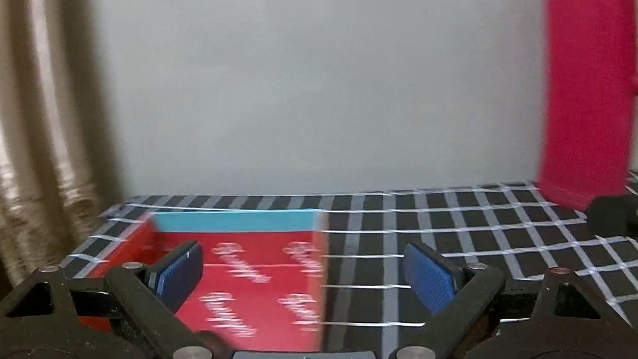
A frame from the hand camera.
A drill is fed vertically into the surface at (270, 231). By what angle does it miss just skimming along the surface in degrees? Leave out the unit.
5
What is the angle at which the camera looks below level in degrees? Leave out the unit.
22
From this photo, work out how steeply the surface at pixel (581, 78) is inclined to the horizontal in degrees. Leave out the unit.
89
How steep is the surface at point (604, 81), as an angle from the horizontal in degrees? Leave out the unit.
88
